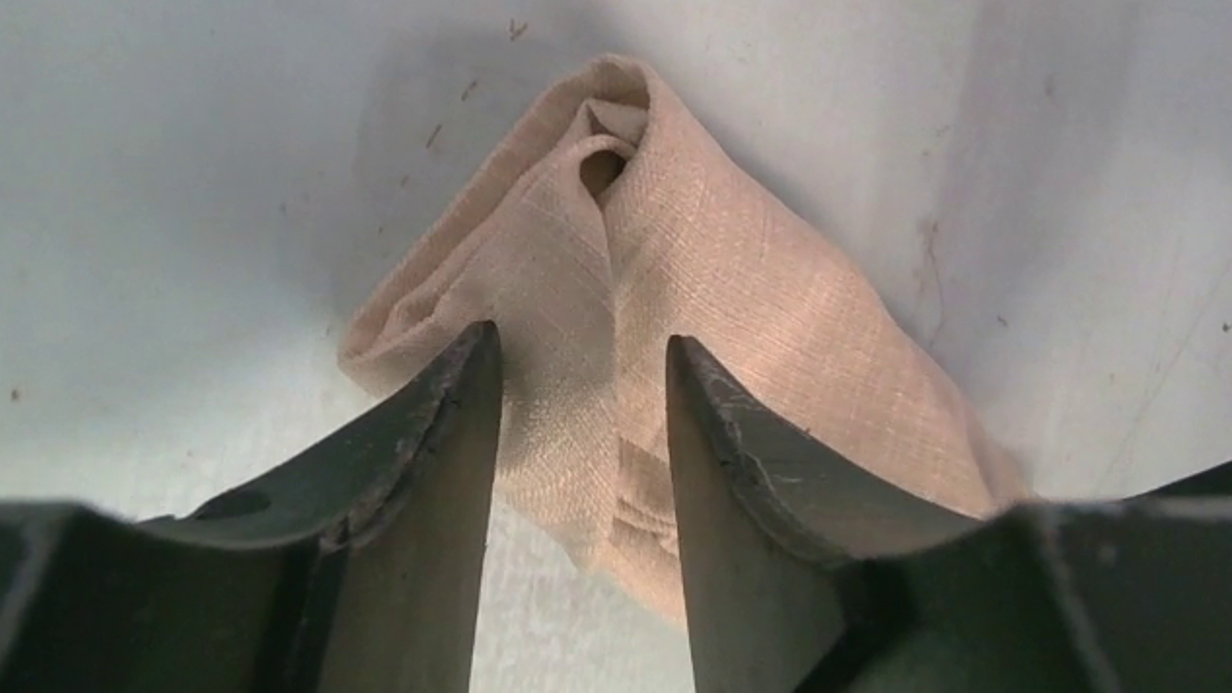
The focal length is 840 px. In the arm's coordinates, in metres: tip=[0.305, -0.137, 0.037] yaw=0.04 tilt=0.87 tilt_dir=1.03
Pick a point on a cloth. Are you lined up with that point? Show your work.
Cloth: at (614, 244)
Where the gripper would land, going straight down: (577, 352)
Error right in the image ≈ 0.013 m
Error up in the image ≈ 0.018 m
Image right, in the arm's axes = (cos(yaw), sin(yaw)) = (cos(0.04), sin(0.04)) = (0.999, 0.040)
Image up, in the arm's axes = (-sin(yaw), cos(yaw)) = (-0.040, 0.999)
Move = error right × image right + error up × image up = 0.013 × (0.999, 0.040) + 0.018 × (-0.040, 0.999) = (0.012, 0.019) m
Target = tip + move = (0.305, -0.137) + (0.012, 0.019) = (0.317, -0.118) m
Length of the move = √(0.012² + 0.019²) = 0.022 m
Lined up (within 0.02 m)? 0.022 ≥ 0.02, so no
